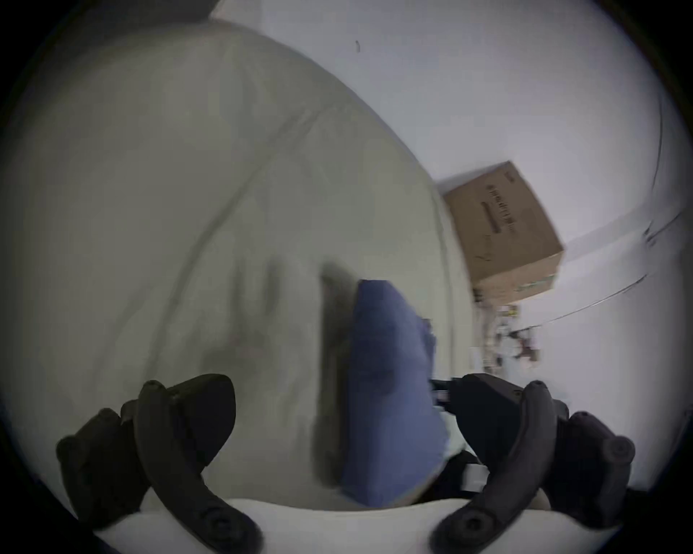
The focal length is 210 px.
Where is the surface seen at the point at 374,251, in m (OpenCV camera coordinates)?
(0.036, -0.035, 0.260)

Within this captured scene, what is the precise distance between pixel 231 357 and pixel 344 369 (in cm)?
9.4

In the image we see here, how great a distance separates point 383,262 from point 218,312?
0.682ft

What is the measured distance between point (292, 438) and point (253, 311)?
0.094 m

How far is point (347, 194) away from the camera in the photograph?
0.848ft

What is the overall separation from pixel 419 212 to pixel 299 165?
0.381 metres

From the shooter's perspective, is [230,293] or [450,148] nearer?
[230,293]

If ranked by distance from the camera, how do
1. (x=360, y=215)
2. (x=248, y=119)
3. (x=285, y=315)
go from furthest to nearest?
(x=360, y=215), (x=248, y=119), (x=285, y=315)

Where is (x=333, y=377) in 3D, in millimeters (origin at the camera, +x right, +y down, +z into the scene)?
(-11, 81, 154)

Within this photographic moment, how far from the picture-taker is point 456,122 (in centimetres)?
67.4

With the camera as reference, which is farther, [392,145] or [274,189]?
[392,145]

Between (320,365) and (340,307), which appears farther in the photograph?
(340,307)

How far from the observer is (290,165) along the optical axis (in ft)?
0.640

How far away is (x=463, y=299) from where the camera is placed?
0.605 m

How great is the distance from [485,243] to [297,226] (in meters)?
0.968

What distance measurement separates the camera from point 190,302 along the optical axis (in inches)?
3.81

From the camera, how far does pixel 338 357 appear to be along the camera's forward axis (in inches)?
6.44

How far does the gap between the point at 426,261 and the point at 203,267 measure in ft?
1.273

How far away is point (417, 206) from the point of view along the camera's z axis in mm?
497

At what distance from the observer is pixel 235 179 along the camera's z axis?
0.142m

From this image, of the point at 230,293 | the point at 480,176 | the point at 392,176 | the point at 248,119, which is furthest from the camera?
the point at 480,176

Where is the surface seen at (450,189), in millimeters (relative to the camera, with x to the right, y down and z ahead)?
(614, -527, 1042)

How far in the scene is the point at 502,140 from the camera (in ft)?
2.257
